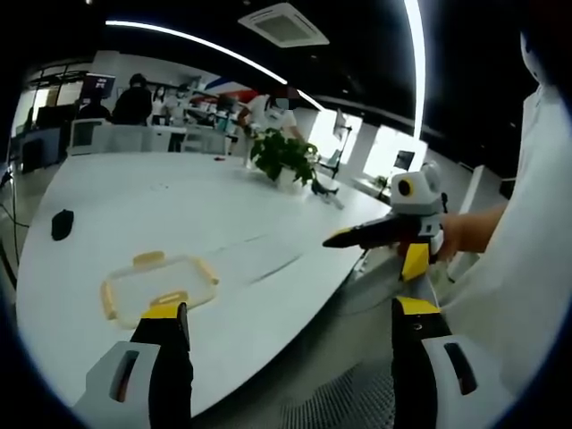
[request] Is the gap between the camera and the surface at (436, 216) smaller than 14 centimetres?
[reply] nope
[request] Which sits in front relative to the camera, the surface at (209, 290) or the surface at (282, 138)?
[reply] the surface at (209, 290)
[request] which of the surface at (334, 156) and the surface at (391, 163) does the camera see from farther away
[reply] the surface at (391, 163)
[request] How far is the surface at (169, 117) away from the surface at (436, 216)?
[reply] 443.0 centimetres
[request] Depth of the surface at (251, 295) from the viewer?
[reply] 30.1 centimetres
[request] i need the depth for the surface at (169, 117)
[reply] 299.5 centimetres
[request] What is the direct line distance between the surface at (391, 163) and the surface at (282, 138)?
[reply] 508.7 centimetres
